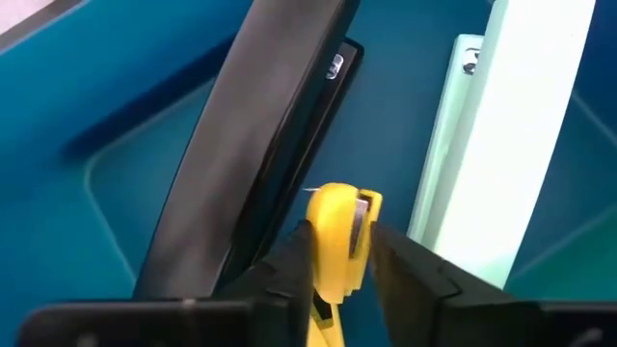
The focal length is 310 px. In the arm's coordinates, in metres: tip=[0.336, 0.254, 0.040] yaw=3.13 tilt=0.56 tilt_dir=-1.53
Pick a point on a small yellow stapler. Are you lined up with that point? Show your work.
Small yellow stapler: pixel (336, 236)
Where the gripper would land: (339, 231)
Error right in the picture ≈ -0.001 m
Error up in the picture ≈ -0.002 m
Picture right, in the arm's axes = (cos(yaw), sin(yaw)) = (cos(3.13), sin(3.13)) = (-1.000, 0.012)
Picture up, in the arm's axes = (-sin(yaw), cos(yaw)) = (-0.012, -1.000)
Move = error right × picture right + error up × picture up = -0.001 × (-1.000, 0.012) + (-0.002) × (-0.012, -1.000) = (0.001, 0.002) m
Target = tip + move = (0.336, 0.254) + (0.001, 0.002) = (0.337, 0.256) m
Length of the move = √(0.001² + 0.002²) = 0.002 m
Lined up (within 0.02 m)? 0.002 < 0.02, so yes
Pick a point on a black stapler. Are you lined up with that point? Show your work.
Black stapler: pixel (260, 145)
Where the gripper would land: (339, 231)
Error right in the picture ≈ -0.025 m
Error up in the picture ≈ 0.027 m
Picture right, in the arm's axes = (cos(yaw), sin(yaw)) = (cos(3.13), sin(3.13)) = (-1.000, 0.012)
Picture up, in the arm's axes = (-sin(yaw), cos(yaw)) = (-0.012, -1.000)
Move = error right × picture right + error up × picture up = -0.025 × (-1.000, 0.012) + 0.027 × (-0.012, -1.000) = (0.025, -0.027) m
Target = tip + move = (0.336, 0.254) + (0.025, -0.027) = (0.361, 0.227) m
Length of the move = √(0.025² + (-0.027)²) = 0.037 m
Lined up (within 0.02 m)? 0.037 ≥ 0.02, so no
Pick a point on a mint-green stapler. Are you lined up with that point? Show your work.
Mint-green stapler: pixel (501, 145)
Where the gripper would land: (339, 231)
Error right in the picture ≈ 0.055 m
Error up in the picture ≈ 0.028 m
Picture right, in the arm's axes = (cos(yaw), sin(yaw)) = (cos(3.13), sin(3.13)) = (-1.000, 0.012)
Picture up, in the arm's axes = (-sin(yaw), cos(yaw)) = (-0.012, -1.000)
Move = error right × picture right + error up × picture up = 0.055 × (-1.000, 0.012) + 0.028 × (-0.012, -1.000) = (-0.055, -0.027) m
Target = tip + move = (0.336, 0.254) + (-0.055, -0.027) = (0.281, 0.227) m
Length of the move = √((-0.055)² + (-0.027)²) = 0.061 m
Lined up (within 0.02 m)? 0.061 ≥ 0.02, so no
